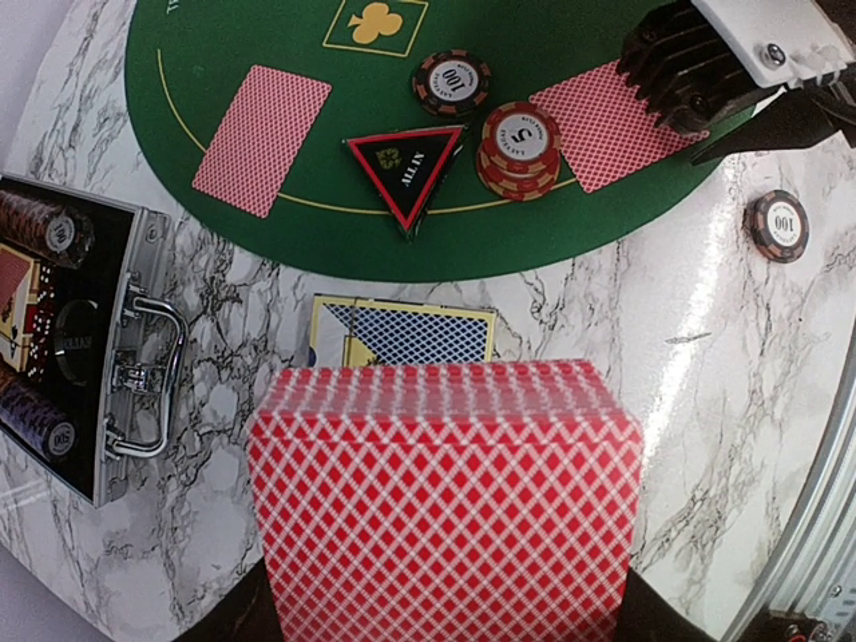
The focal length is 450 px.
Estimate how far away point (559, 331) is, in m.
0.23
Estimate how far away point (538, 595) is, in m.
0.06
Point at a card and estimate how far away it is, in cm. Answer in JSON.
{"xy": [272, 114], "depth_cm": 23.8}
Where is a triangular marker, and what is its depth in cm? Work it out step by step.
Pixel: (405, 163)
Edge pixels: (376, 187), (464, 130)
Size in the image = √((464 - 376)² + (187 - 130)²) = 105 px
True size ≈ 5.4 cm
Depth = focal length · true size / size in the image = 450 · 5.4 / 105 = 23.1 cm
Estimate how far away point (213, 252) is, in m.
0.25
